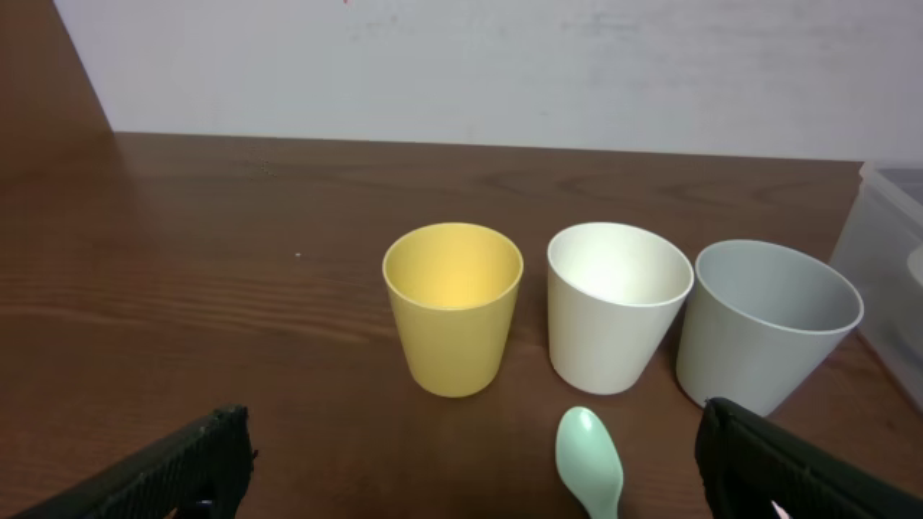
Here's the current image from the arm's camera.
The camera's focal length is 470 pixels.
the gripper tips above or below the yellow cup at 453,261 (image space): below
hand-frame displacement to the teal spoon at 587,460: right by 6.4 cm, down by 12.5 cm, forward by 9.9 cm
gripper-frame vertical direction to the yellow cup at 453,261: down
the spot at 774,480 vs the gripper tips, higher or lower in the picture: lower
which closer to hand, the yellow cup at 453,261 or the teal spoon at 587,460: the teal spoon
